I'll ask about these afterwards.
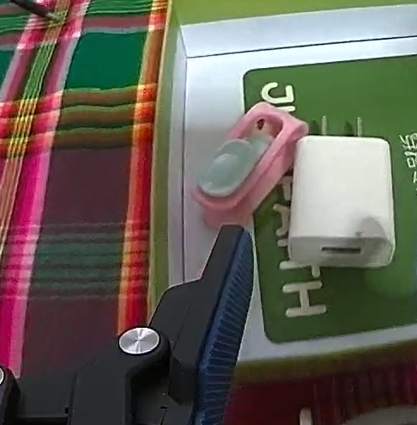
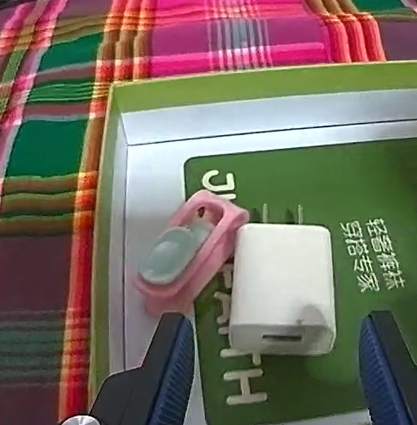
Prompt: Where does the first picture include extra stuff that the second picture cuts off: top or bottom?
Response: bottom

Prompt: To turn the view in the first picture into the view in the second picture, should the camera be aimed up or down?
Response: up

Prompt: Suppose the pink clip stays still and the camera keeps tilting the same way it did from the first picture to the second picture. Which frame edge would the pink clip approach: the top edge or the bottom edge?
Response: the bottom edge

